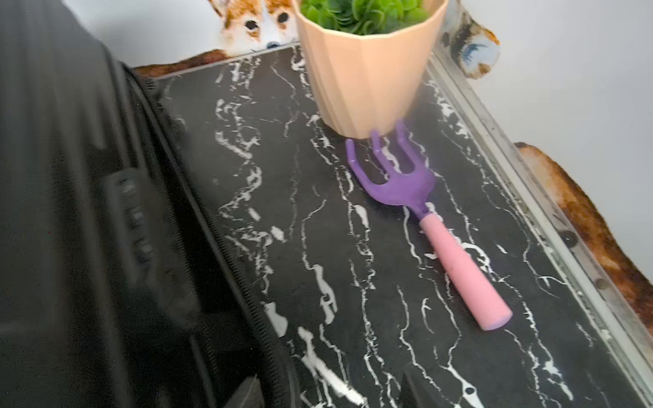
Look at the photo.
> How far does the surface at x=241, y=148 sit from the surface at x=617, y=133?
Approximately 37.4 cm
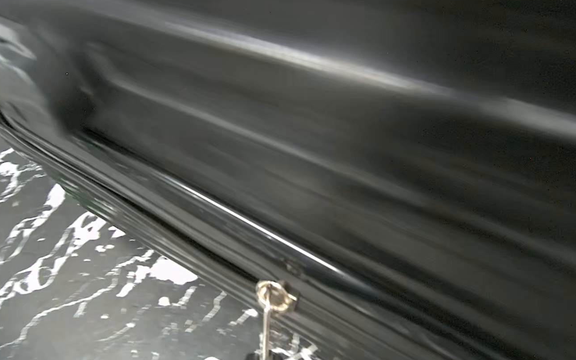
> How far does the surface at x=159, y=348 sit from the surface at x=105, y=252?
Approximately 8.9 cm
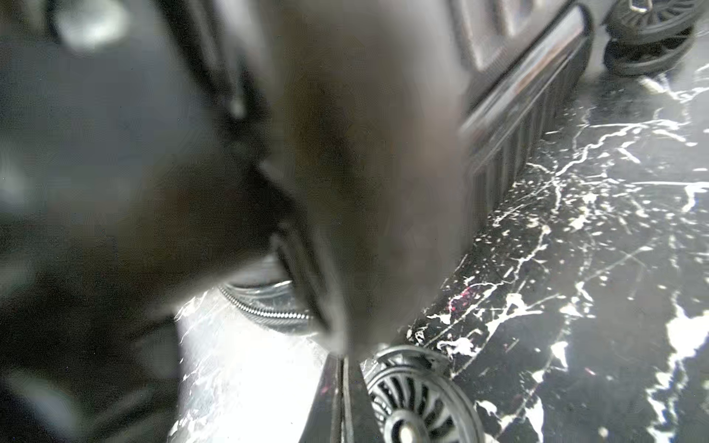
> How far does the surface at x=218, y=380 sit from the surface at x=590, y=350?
Approximately 26.1 cm
